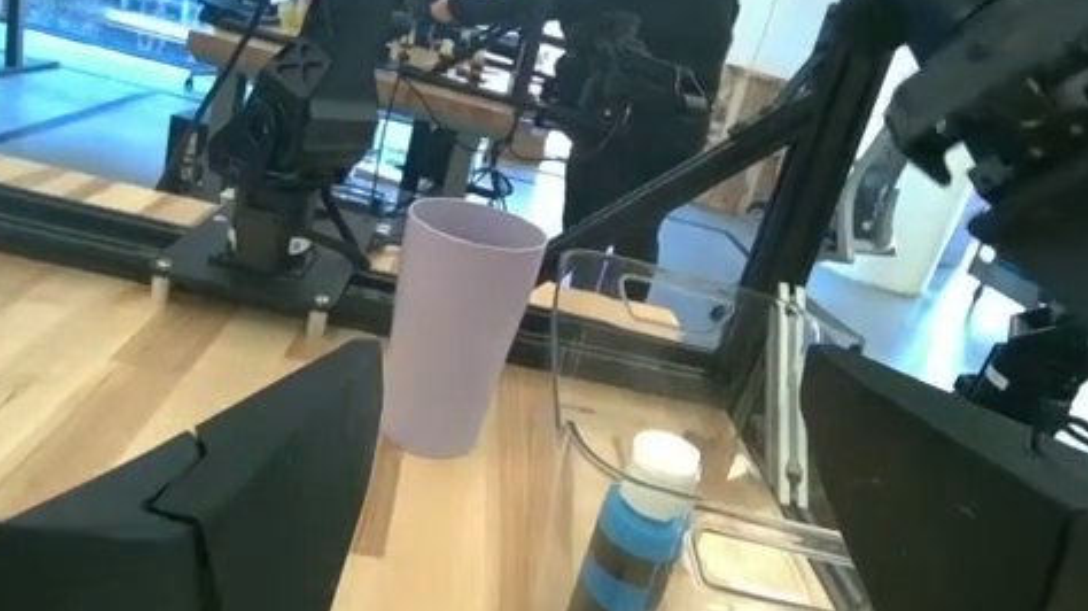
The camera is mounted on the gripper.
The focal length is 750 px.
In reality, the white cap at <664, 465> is 2.5 centimetres wide.
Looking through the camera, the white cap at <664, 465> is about 27.0 centimetres away.
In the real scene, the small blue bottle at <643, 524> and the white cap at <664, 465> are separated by 2.3 centimetres, point to point.
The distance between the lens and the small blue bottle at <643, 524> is 26.9 centimetres.
